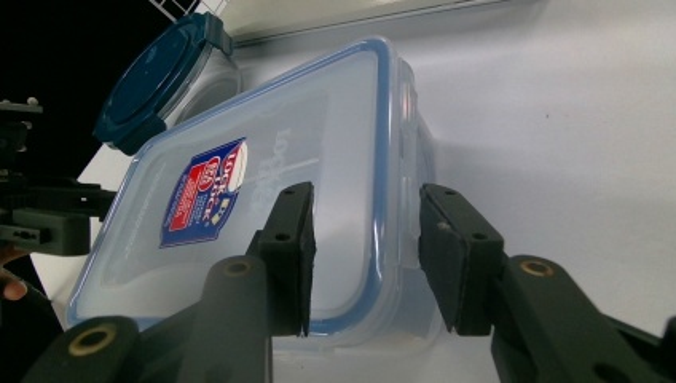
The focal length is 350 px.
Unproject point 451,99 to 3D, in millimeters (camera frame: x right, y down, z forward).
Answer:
(64, -51, 193)

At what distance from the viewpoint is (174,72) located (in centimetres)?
27.4

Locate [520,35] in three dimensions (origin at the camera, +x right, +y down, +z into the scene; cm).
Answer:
(9.9, -8.4, 18.6)

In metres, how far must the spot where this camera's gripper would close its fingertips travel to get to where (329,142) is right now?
0.035

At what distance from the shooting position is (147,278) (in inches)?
6.95

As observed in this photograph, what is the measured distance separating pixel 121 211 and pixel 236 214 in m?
0.103

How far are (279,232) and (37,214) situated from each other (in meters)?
0.191

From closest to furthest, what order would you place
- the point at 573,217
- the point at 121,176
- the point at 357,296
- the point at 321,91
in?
the point at 357,296 < the point at 573,217 < the point at 321,91 < the point at 121,176

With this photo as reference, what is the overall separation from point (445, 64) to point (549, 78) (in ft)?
0.195

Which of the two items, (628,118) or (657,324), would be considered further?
(628,118)

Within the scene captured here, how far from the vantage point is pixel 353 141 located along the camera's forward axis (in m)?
0.122

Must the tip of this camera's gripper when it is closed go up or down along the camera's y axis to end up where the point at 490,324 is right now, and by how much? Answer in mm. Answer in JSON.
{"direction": "down", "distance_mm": 22}

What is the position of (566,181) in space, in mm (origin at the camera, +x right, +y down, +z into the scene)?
(94, -4, 142)

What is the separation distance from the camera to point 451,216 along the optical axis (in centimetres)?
8.1

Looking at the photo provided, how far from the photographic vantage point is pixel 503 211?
5.93 inches

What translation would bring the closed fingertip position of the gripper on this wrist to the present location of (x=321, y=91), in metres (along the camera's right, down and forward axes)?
(-0.016, -0.053, 0.048)

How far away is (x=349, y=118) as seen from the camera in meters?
0.131

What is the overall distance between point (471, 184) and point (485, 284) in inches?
3.95

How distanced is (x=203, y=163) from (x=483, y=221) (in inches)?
6.28

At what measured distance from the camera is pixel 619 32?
0.157m

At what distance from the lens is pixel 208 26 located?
0.942 ft

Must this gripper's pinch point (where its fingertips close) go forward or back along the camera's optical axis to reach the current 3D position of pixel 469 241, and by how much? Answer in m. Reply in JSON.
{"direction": "back", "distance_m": 0.043}

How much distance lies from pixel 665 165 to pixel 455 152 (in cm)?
7.9

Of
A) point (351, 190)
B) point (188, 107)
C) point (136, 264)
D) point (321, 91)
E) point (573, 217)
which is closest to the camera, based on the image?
point (351, 190)

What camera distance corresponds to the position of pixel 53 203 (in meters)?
0.246

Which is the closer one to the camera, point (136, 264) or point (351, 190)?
point (351, 190)

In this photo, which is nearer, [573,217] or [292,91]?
[573,217]
